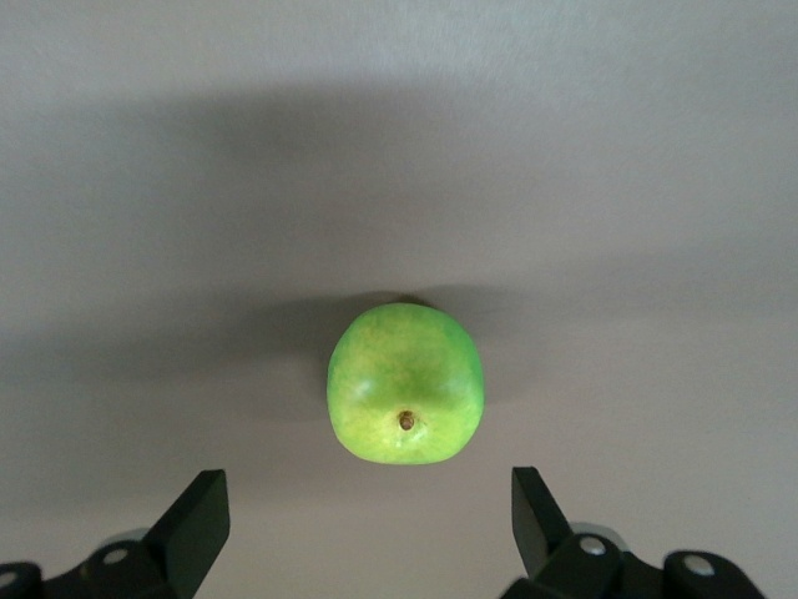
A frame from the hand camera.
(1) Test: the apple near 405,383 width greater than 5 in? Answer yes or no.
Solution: No
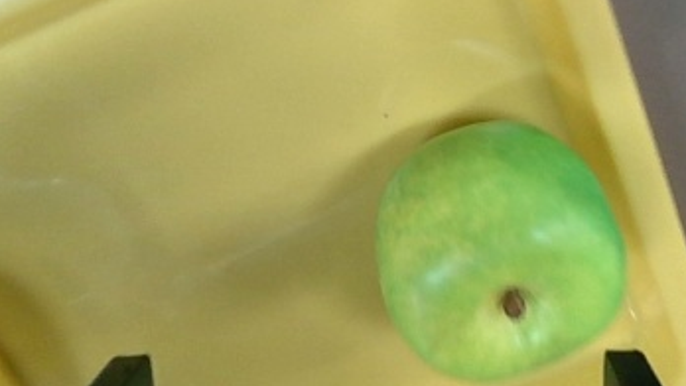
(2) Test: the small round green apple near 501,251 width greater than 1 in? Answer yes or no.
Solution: Yes
